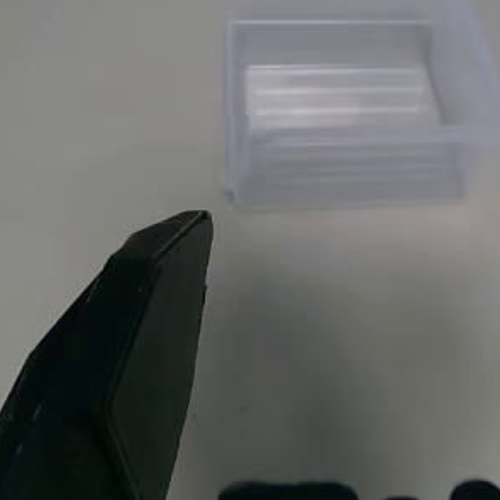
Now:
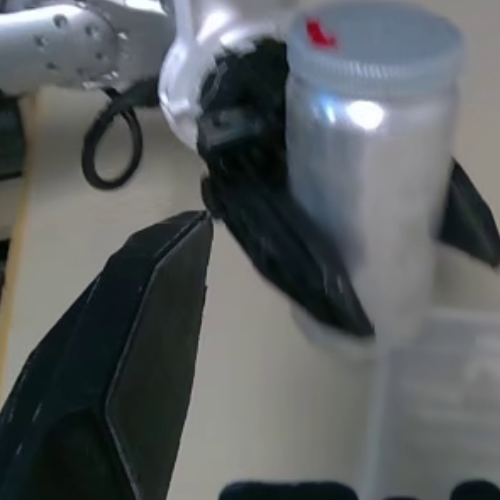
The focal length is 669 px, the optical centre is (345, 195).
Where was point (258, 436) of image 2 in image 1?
[97, 154]
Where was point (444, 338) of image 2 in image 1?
[284, 55]
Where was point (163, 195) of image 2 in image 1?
out of view
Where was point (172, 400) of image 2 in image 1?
on the gripper
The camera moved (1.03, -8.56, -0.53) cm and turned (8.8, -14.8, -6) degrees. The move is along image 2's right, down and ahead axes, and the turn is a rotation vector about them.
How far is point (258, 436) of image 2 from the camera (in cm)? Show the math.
Same point in image 1: (97, 154)
Lens distortion: small
Corrected for the turn = (97, 154) rotated by (-8.8, 14.8, 6) degrees = (280, 241)
Disparity in y = 241 - 436 = -195 px
Pixels from centre = 241 - 195 = 46 px
Depth = (focal length · move down - pixels from centre · move ahead) / disparity = (669 · (-8.56) - 46 · (-0.53)) / (-195) = (-5726.64 - (-24.38)) / (-195) = -5702.26 / (-195) = 29.2 cm
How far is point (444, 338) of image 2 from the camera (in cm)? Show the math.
Same point in image 1: (284, 55)
Lens distortion: small
Corrected for the turn = (284, 55) rotated by (-8.8, 14.8, 6) degrees = (467, 163)
Disparity in y = 163 - 338 = -175 px
Pixels from centre = 163 - 195 = -32 px
Depth = (focal length · move down - pixels from centre · move ahead) / disparity = (669 · (-8.56) - (-32) · (-0.53)) / (-175) = (-5726.64 - 16.96) / (-175) = -5743.6 / (-175) = 32.8 cm
